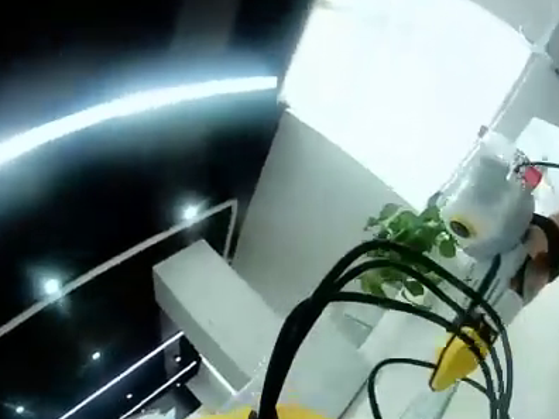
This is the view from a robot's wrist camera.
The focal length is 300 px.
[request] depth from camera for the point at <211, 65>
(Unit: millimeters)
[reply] 2425 millimeters
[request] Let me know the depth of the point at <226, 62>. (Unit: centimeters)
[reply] 252.4 centimeters
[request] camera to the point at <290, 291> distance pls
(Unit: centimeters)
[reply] 412.7 centimeters
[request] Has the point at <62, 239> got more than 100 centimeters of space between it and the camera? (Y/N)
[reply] Y
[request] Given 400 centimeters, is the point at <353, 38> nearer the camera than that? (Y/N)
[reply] Y
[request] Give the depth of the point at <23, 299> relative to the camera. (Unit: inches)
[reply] 79.3 inches
